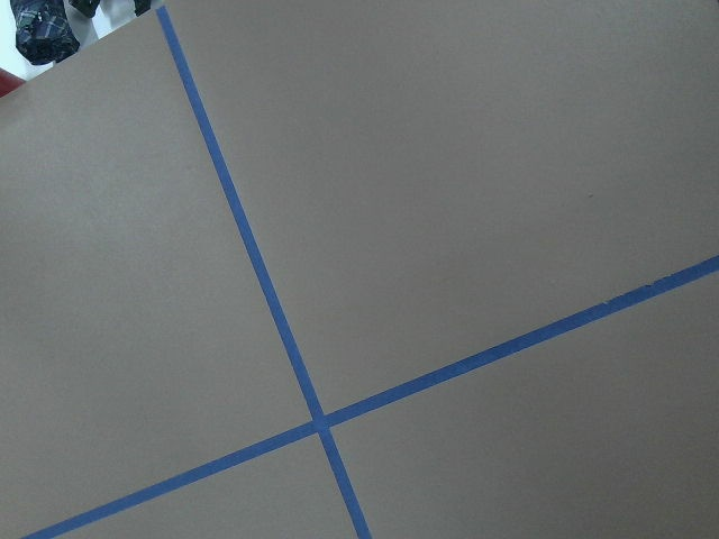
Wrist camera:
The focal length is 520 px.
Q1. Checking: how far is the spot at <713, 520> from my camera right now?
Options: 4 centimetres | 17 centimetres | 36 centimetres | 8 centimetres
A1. 36 centimetres

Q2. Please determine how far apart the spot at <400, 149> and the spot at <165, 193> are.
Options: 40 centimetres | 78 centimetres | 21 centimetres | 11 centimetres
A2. 21 centimetres

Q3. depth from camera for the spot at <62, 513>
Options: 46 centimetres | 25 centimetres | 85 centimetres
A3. 46 centimetres

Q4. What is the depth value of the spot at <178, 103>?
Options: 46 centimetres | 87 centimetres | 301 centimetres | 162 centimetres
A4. 46 centimetres

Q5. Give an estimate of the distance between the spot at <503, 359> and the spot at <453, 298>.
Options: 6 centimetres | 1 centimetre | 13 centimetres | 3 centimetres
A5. 6 centimetres

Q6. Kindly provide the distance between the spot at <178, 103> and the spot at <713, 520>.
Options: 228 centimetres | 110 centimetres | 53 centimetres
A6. 53 centimetres

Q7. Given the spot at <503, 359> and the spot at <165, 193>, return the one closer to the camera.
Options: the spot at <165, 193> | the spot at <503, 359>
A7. the spot at <503, 359>

